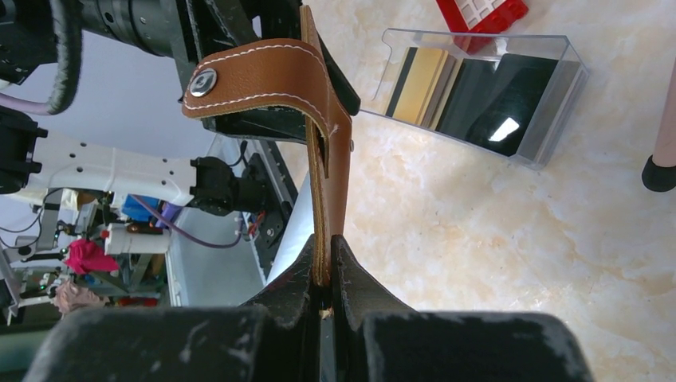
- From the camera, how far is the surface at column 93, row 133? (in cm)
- Approximately 74.5 cm
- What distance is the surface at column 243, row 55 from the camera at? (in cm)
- Approximately 9.9 cm
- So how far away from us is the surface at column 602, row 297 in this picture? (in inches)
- Approximately 10.2 in
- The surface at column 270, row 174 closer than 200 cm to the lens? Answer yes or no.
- Yes
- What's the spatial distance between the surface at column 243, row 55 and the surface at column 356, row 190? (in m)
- Approximately 0.381 m
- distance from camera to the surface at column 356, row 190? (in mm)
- Approximately 474 mm
